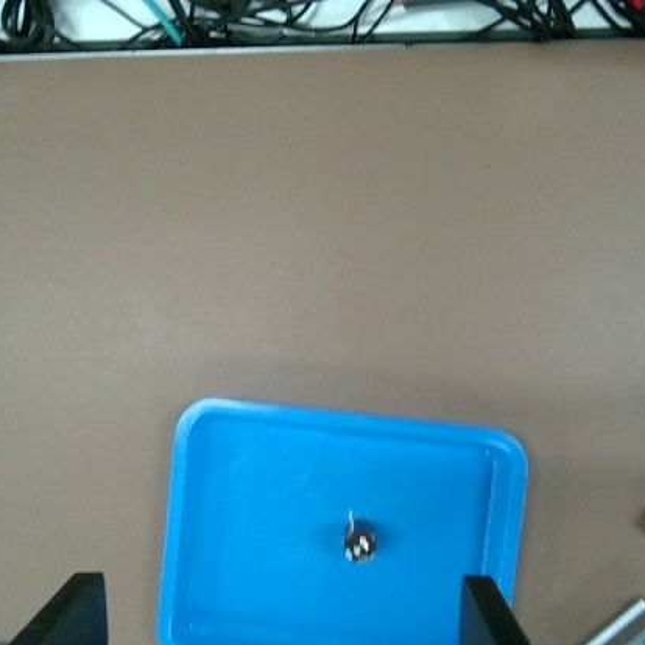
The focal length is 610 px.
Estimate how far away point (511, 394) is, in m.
0.589
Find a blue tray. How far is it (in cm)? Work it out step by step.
Location: (262, 592)
Edge pixels: (166, 531), (515, 571)
Size in the image = sqrt((515 - 166)**2 + (571 - 531)**2) = 351 px
Actual size ~ 33.2 cm
Distance = focal length * actual size / size in the image = 610 * 33.2 / 351 = 57.7 cm
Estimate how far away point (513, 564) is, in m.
0.564
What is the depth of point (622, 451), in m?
0.584
